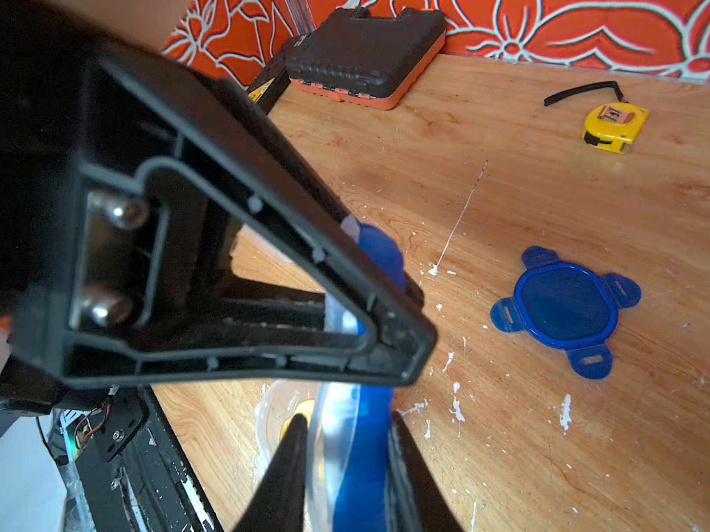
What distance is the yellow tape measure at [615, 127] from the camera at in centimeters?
Approx. 35.5 cm
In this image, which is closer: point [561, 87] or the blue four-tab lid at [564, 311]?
The blue four-tab lid at [564, 311]
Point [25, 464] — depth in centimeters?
Approx. 41.7 cm
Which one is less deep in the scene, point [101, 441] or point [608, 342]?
Point [608, 342]
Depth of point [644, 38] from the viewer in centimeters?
Approx. 39.3 cm
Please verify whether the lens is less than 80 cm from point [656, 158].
Yes
